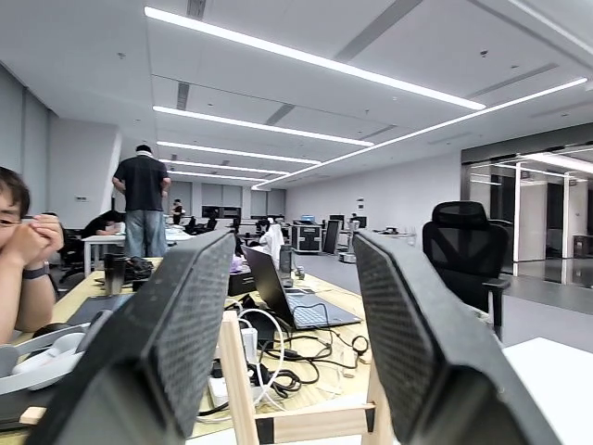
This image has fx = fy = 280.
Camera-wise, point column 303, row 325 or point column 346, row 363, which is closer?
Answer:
Point column 346, row 363
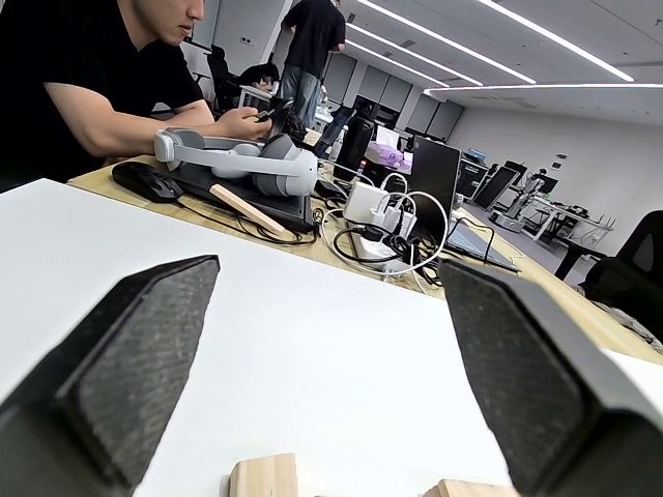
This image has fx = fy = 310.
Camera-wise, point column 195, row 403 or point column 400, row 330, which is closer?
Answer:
Point column 195, row 403
